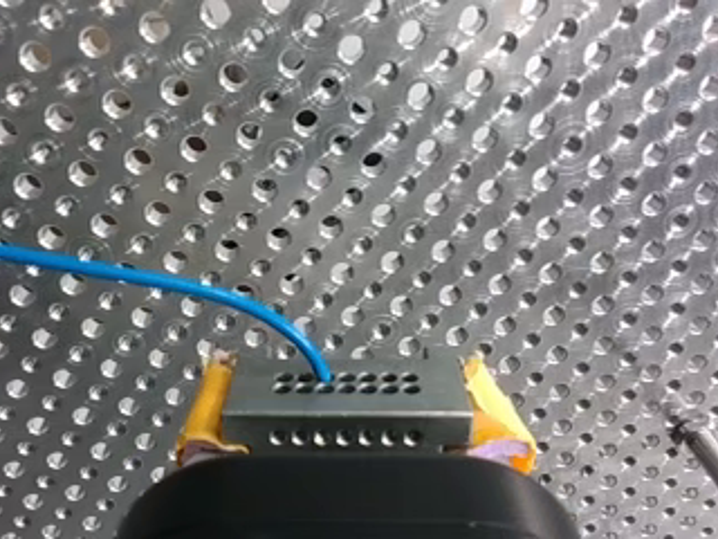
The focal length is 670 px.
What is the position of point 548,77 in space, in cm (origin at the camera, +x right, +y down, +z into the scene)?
(6.5, -6.5, 23.6)

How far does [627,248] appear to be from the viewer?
269 millimetres

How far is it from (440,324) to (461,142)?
0.249ft

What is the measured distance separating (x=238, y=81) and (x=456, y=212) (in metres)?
0.092

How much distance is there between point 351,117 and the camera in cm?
23.6

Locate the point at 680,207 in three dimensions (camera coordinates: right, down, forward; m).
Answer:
(0.122, -0.023, 0.263)

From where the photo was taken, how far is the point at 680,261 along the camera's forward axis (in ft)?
0.910

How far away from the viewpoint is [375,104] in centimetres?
23.4

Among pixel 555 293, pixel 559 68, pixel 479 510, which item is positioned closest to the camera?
pixel 479 510

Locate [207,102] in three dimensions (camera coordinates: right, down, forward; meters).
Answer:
(-0.051, -0.056, 0.228)

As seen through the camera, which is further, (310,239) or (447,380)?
(310,239)

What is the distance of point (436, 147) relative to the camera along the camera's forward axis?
9.61 inches

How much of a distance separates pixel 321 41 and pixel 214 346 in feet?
0.414

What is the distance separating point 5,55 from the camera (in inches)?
8.49

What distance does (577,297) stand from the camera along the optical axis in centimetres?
27.8

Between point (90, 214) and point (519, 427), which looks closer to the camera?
point (519, 427)

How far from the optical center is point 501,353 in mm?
287

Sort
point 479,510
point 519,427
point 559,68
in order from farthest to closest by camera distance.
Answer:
1. point 559,68
2. point 519,427
3. point 479,510

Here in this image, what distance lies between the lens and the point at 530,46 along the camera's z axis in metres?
0.231

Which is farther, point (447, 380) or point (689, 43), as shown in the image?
point (689, 43)

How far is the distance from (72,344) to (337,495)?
0.716 feet

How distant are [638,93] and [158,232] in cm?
17.8

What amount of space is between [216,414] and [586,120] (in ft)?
0.599
